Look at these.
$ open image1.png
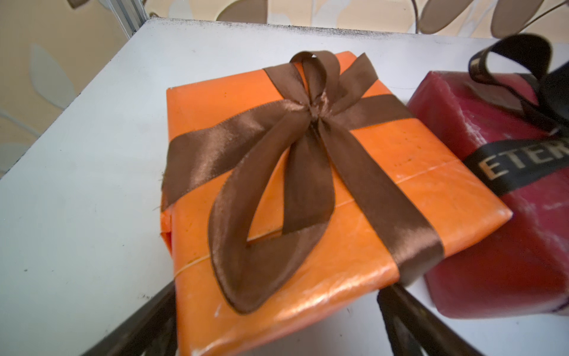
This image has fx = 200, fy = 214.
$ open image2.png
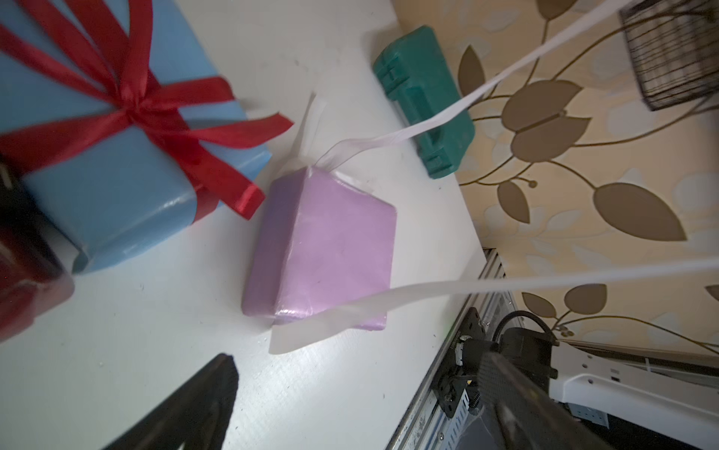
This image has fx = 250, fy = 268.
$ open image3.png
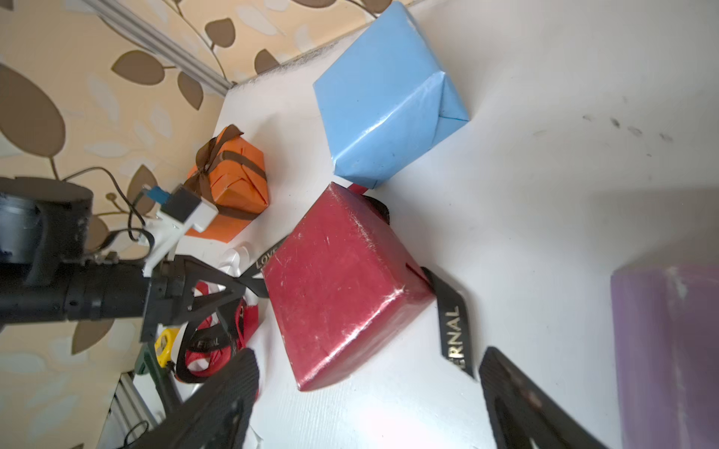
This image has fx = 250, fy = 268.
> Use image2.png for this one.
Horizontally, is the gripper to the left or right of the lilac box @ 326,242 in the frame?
right
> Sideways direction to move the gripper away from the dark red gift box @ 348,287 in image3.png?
right
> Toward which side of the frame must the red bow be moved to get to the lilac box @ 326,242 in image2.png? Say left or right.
right
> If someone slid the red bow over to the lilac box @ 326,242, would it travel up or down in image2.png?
down
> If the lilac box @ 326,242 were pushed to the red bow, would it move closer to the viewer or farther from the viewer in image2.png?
closer
